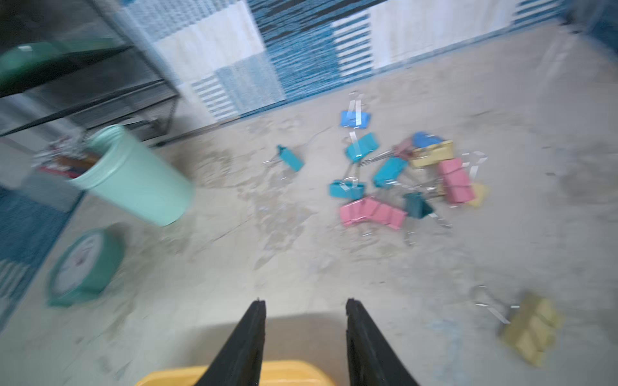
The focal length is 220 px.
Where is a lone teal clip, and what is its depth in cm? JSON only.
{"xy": [290, 158], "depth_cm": 37.2}
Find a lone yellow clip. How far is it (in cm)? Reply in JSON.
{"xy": [531, 327], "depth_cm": 19.5}
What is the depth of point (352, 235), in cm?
30.4
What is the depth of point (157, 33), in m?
0.432
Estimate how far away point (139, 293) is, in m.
0.373
